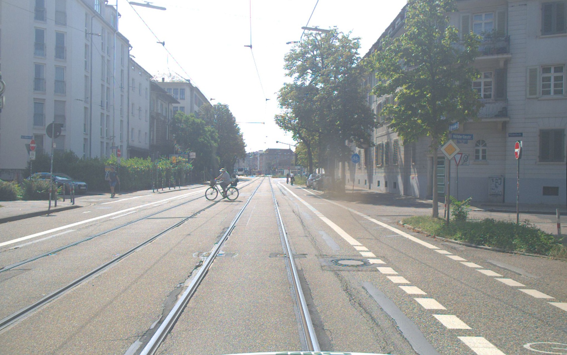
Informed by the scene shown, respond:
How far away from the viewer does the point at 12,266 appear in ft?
25.6

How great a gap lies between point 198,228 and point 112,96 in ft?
136

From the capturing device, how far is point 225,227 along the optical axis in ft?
43.9

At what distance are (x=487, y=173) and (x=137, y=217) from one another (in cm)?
2004

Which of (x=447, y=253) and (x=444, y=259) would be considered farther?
(x=447, y=253)

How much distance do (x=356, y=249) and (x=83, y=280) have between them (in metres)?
5.21

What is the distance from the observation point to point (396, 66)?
15.5m

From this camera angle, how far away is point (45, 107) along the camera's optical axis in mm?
38594

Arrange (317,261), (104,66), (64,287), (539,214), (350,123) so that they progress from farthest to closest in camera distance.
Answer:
(104,66)
(350,123)
(539,214)
(317,261)
(64,287)

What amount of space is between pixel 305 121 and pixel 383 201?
13883 mm

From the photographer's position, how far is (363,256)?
29.4 feet

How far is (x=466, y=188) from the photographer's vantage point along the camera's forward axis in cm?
2776

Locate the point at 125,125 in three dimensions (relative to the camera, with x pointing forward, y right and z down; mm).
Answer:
(55099, -18747, -5390)

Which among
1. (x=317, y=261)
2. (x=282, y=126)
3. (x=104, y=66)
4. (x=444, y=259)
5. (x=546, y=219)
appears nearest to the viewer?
(x=317, y=261)

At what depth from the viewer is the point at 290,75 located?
132ft

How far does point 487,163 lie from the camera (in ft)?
89.5

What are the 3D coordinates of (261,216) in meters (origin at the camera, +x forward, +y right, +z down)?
(16.95, -0.94, 1.41)

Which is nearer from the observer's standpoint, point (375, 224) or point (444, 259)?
point (444, 259)

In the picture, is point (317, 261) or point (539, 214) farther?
point (539, 214)

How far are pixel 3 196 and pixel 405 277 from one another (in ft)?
72.4

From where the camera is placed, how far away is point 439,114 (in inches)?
612

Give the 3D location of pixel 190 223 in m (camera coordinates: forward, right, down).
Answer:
(14.27, -2.91, 1.39)

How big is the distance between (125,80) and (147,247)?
48.8 m
